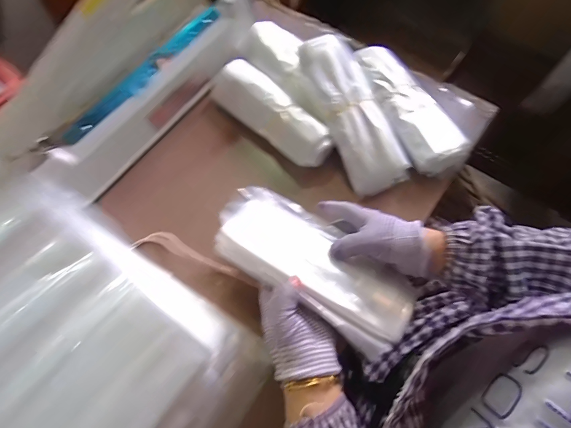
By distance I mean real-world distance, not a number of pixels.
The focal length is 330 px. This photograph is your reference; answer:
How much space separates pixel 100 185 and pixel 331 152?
1.078 feet

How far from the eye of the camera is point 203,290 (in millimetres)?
449

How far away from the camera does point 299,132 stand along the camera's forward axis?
1.553 ft

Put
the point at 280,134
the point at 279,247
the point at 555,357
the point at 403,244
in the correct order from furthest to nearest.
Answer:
the point at 280,134 → the point at 279,247 → the point at 403,244 → the point at 555,357

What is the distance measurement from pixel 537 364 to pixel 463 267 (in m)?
0.13

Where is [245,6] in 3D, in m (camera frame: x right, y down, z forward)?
(-0.063, -0.336, 0.550)

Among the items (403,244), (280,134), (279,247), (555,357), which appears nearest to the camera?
(555,357)

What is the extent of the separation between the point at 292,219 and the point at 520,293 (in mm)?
256

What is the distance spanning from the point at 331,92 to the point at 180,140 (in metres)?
0.26

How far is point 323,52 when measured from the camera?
46.7 cm

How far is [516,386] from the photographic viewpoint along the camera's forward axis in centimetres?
19.4

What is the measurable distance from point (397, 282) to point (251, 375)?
200mm

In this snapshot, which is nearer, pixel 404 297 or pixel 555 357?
pixel 555 357

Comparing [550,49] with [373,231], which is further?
[550,49]

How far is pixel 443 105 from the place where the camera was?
52.4 centimetres

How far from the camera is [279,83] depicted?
0.53m

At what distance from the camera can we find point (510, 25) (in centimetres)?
56.4

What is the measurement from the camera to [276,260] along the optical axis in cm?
37.7

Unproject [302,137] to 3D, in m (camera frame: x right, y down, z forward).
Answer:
(0.026, -0.108, 0.473)

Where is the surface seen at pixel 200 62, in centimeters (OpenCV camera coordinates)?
(-13.0, -23.6, 53.7)

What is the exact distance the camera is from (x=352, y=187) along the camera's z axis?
474mm

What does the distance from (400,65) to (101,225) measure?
479 mm
